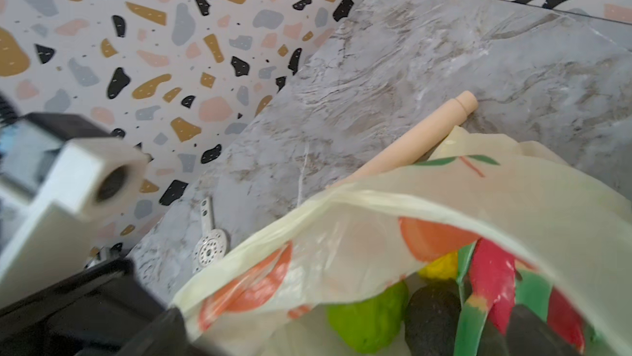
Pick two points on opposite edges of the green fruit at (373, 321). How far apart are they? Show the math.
Physical size: about 6.1 cm
Opposite edges: (338, 334), (403, 311)
Size in the image = sqrt((403 - 338)^2 + (334 - 311)^2) = 69 px
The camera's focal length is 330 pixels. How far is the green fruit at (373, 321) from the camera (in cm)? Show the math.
Distance from the camera = focal length * physical size / size in the image = 330 * 6.1 / 69 = 29.2 cm
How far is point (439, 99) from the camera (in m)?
0.44
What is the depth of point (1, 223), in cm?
14.5
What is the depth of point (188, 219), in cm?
54.2
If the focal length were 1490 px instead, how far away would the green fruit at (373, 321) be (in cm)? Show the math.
Distance from the camera = focal length * physical size / size in the image = 1490 * 6.1 / 69 = 131.7 cm
